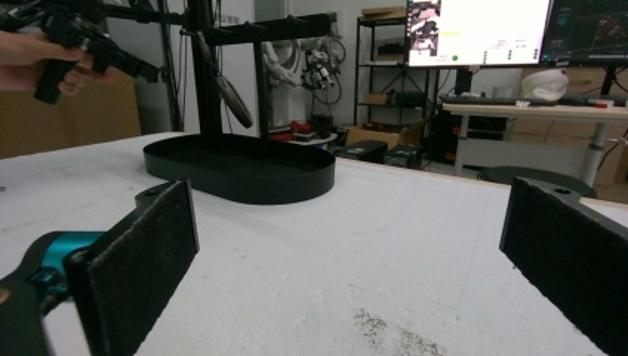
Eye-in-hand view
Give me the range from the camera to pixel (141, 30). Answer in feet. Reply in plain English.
5.5 feet.
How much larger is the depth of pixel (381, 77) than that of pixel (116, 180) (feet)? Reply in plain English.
Close to 9.1 feet.
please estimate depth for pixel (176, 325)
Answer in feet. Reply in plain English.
Somewhere near 0.6 feet.
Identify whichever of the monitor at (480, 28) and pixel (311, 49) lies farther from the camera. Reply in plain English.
It would be pixel (311, 49).
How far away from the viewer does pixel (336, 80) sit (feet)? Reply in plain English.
Around 10.9 feet.
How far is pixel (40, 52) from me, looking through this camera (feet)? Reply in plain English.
1.2 feet.
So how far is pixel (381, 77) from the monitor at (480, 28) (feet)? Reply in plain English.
That's roughly 5.7 feet.
